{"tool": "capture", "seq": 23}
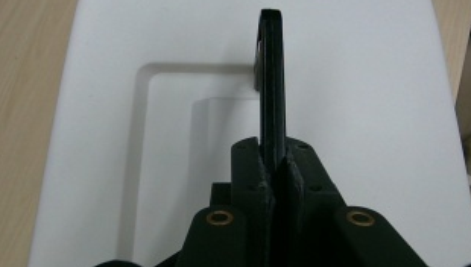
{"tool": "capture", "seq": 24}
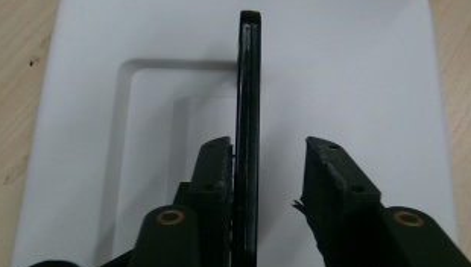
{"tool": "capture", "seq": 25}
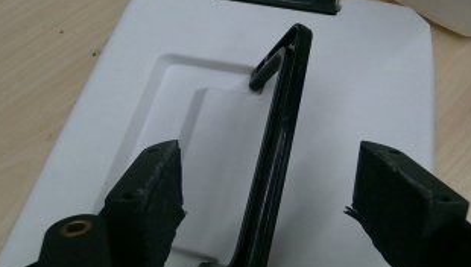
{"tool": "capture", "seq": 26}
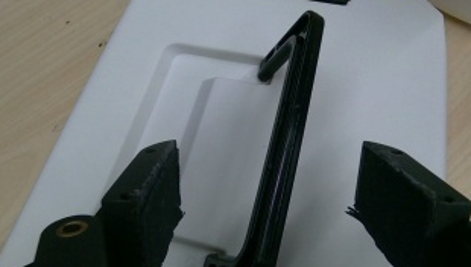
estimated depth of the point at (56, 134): 19.2 cm.
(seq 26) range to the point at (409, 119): 15.3 cm.
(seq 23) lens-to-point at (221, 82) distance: 19.5 cm.
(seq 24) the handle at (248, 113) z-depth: 9.4 cm.
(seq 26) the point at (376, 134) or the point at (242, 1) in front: The point at (376, 134).
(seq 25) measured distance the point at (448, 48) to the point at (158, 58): 17.7 cm.
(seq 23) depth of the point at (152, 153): 18.5 cm.
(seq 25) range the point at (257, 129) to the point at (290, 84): 4.4 cm.
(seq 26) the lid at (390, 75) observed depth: 16.3 cm.
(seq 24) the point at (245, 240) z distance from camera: 8.7 cm.
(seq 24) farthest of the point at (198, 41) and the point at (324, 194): The point at (198, 41).
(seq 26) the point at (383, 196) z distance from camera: 8.8 cm.
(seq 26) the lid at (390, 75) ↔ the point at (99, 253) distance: 15.4 cm.
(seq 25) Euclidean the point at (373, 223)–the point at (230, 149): 7.9 cm.
